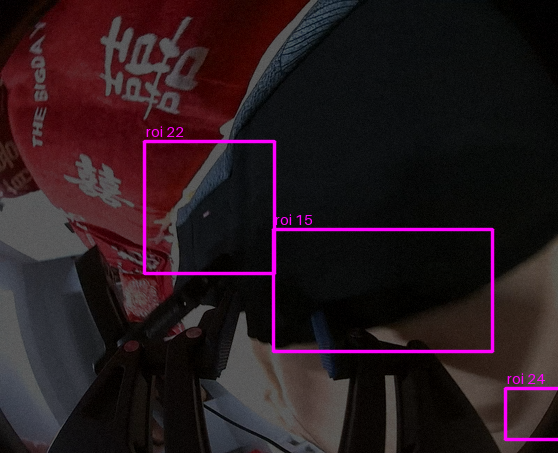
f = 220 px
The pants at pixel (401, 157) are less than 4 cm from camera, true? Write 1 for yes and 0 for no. 0
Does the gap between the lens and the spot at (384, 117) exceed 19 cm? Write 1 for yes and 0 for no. 0
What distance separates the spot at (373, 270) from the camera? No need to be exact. 10 cm.
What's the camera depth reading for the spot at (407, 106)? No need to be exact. 8 cm.
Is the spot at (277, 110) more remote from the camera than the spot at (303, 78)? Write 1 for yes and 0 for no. 1
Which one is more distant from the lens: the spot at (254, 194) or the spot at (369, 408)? The spot at (254, 194).
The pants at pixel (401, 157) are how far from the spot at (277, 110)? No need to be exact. 11 cm.
